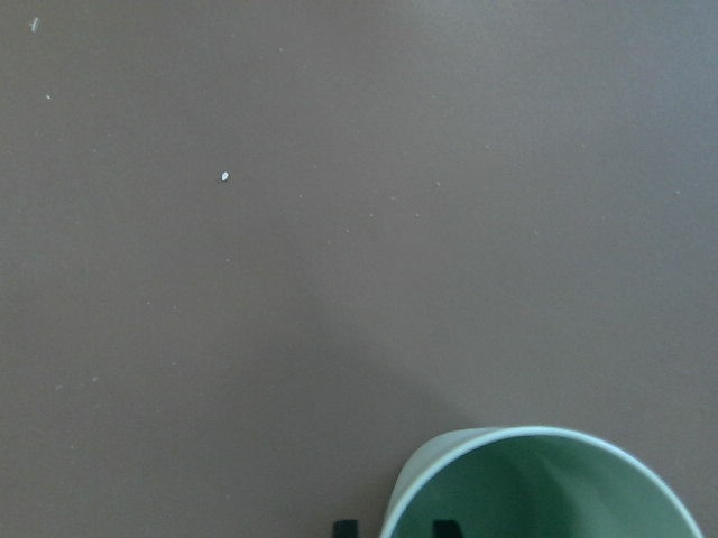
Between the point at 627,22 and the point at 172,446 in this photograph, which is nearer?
the point at 172,446

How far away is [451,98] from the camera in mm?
227

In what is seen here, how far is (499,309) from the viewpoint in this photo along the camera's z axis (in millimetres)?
210

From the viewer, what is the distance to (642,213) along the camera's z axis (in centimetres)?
21.8

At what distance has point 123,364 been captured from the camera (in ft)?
0.672

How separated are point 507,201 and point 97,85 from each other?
0.184 m

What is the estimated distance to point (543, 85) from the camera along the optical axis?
229 millimetres

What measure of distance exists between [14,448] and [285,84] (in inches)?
7.18

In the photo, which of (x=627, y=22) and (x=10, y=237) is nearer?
(x=10, y=237)

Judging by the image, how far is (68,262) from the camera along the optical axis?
21.2 centimetres

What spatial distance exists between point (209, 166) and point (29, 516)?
0.151m

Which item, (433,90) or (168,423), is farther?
(433,90)

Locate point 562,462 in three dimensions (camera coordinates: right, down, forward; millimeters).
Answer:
(69, 64, 176)

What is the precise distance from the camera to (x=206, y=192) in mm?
218

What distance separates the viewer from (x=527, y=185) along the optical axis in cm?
22.0

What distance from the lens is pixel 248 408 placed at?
0.663 feet

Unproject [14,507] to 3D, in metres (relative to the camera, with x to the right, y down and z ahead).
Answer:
(-0.130, 0.088, 0.194)

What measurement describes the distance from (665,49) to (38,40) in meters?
0.280

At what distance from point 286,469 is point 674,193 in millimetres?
195

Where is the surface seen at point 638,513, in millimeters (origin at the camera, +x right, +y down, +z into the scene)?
(81, 71, 151)

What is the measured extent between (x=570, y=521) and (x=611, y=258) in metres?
0.103
